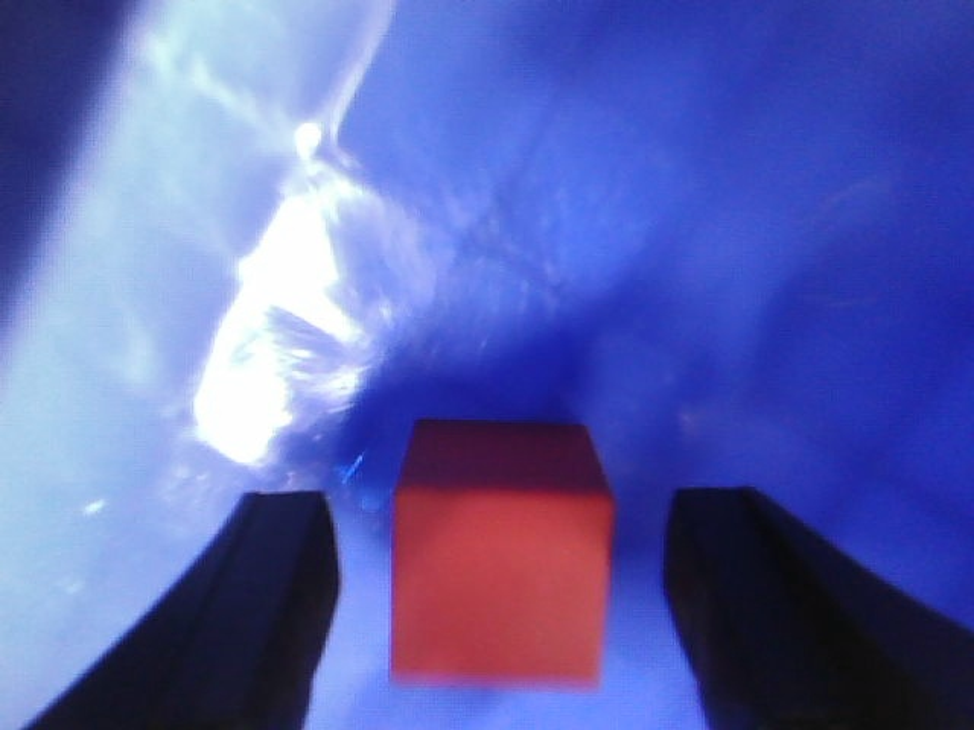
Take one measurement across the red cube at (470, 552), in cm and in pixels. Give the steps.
Real span ≈ 3.5 cm
Edge pixels: (393, 550), (609, 556)
Span in the image = √((609 − 393)² + (556 − 550)²) = 216 px
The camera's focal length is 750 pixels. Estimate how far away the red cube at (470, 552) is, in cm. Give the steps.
Depth = focal length × real span / span in the image = 750 × 3.5 / 216 = 12.2 cm
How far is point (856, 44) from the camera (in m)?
0.15
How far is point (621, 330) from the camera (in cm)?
16.2
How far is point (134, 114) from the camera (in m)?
0.15
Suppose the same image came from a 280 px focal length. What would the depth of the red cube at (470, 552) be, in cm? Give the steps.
Depth = focal length × real span / span in the image = 280 × 3.5 / 216 = 4.5 cm
